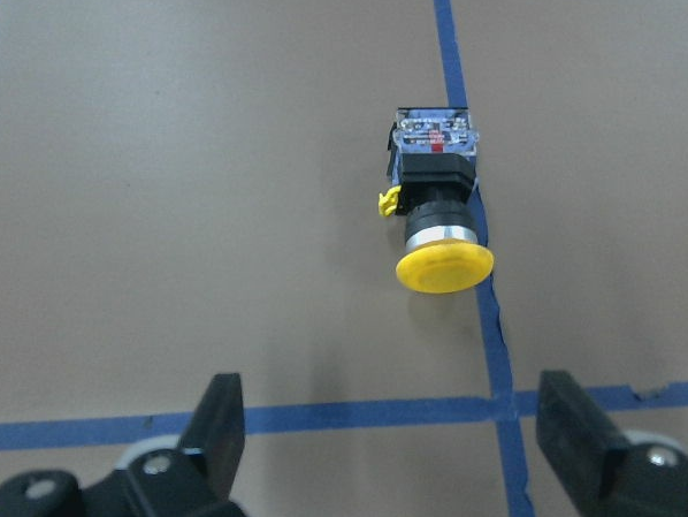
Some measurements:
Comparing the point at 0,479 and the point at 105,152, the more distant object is the point at 105,152.
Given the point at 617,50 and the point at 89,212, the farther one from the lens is the point at 617,50.
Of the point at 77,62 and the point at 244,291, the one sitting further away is the point at 77,62.
